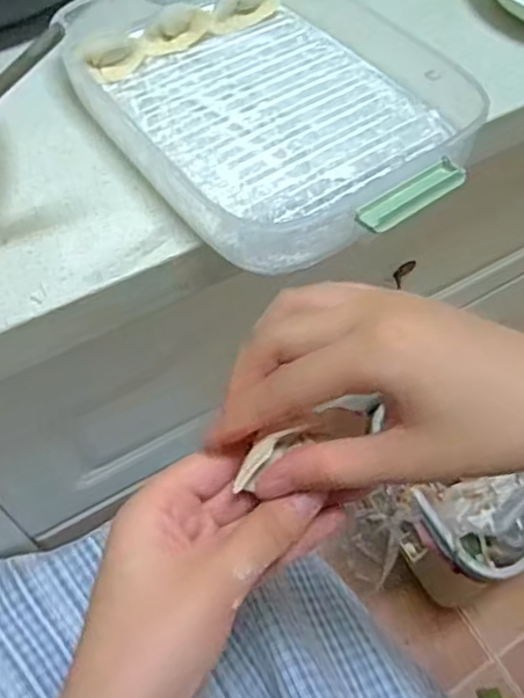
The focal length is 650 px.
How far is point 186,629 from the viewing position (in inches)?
9.00

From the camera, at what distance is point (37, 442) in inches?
22.13

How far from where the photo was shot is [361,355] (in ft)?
0.730

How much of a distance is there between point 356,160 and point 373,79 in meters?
0.090

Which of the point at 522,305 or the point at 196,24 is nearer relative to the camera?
the point at 196,24

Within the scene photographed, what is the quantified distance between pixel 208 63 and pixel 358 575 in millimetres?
650

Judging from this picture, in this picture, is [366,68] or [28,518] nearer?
[366,68]

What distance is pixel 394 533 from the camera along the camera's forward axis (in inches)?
31.57

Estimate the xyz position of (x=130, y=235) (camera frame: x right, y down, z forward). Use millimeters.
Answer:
(-80, -70, 389)

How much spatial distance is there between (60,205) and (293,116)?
0.557ft

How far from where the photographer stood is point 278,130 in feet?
1.412

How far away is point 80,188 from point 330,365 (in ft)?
0.832

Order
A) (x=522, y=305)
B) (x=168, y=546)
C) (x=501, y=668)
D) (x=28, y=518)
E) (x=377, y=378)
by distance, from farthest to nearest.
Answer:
(x=522, y=305) > (x=501, y=668) > (x=28, y=518) > (x=168, y=546) > (x=377, y=378)

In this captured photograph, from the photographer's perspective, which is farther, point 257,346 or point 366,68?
point 366,68

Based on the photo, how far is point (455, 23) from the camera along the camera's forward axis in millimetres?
498

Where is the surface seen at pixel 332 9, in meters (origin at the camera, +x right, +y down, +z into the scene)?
(0.058, -0.282, 0.502)

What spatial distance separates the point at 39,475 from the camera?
58.2 cm

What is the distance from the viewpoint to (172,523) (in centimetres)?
25.1

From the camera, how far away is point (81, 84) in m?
0.452

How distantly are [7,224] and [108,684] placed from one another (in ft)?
0.888

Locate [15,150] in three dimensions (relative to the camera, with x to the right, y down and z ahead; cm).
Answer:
(-16.7, -13.6, 42.7)

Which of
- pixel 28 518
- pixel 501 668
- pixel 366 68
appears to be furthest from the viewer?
pixel 501 668

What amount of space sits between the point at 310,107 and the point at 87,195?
0.548 feet
